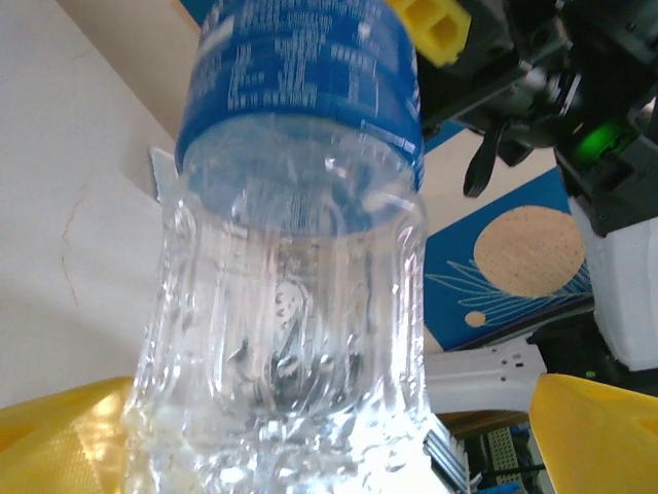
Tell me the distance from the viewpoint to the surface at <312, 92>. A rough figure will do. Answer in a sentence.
From the viewpoint of this photo, the surface at <312, 92> is 9 cm away.
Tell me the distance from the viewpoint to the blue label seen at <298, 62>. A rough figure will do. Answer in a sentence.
From the viewpoint of this photo, the blue label seen at <298, 62> is 9 cm away.
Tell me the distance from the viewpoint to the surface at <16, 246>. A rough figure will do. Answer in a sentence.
From the viewpoint of this photo, the surface at <16, 246> is 38 cm away.
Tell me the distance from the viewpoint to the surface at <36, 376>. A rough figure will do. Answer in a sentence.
From the viewpoint of this photo, the surface at <36, 376> is 34 cm away.
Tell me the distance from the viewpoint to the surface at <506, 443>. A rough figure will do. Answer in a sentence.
From the viewpoint of this photo, the surface at <506, 443> is 250 cm away.
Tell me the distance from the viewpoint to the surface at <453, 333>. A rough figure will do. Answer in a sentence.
From the viewpoint of this photo, the surface at <453, 333> is 77 cm away.
